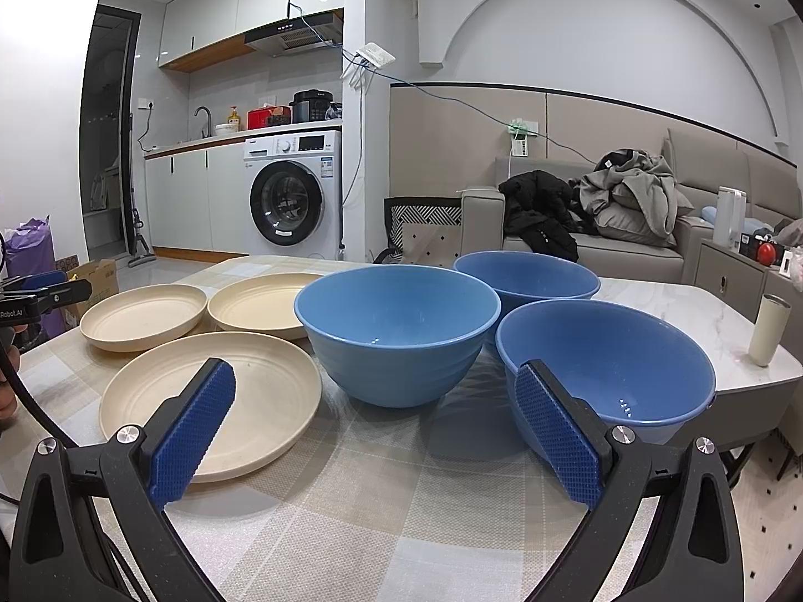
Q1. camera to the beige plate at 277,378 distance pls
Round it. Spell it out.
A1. Thirty centimetres.

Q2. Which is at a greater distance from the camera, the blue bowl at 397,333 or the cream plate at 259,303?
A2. The cream plate.

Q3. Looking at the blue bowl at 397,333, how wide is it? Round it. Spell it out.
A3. Twelve centimetres.

